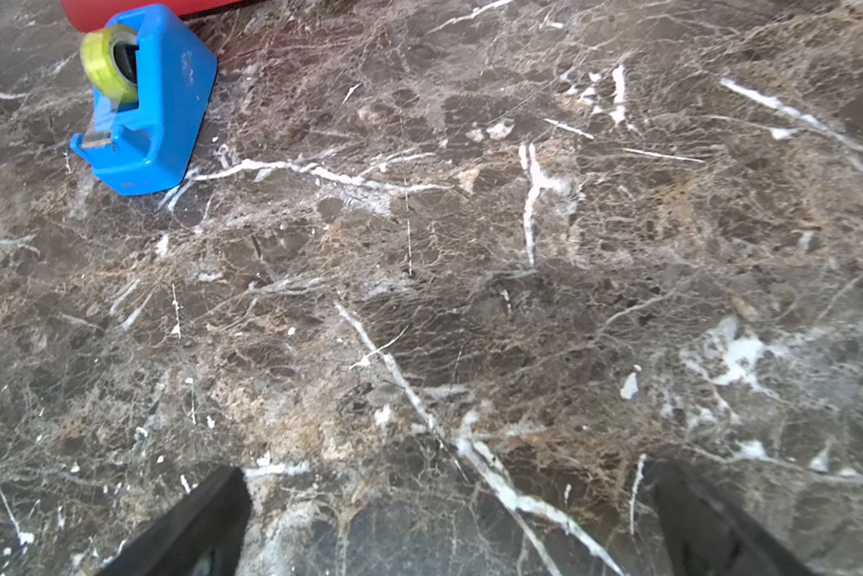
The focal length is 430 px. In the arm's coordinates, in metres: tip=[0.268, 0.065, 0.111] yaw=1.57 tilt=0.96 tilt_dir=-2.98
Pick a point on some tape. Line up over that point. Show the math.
Tape: at (99, 64)
Going straight down, the gripper lands at: (506, 483)
Error right in the image ≈ -0.239 m
Error up in the image ≈ 0.217 m
Image right, in the arm's axes = (cos(yaw), sin(yaw)) = (cos(1.57), sin(1.57)) = (0.001, 1.000)
Image up, in the arm's axes = (-sin(yaw), cos(yaw)) = (-1.000, 0.001)
Move = error right × image right + error up × image up = -0.239 × (0.001, 1.000) + 0.217 × (-1.000, 0.001) = (-0.217, -0.239) m
New position = tip + move = (0.268, 0.065) + (-0.217, -0.239) = (0.051, -0.174) m
Distance to move = √((-0.217)² + (-0.239)²) = 0.323 m
Lined up before the move (within 0.02 m)? 0.323 ≥ 0.02, so no
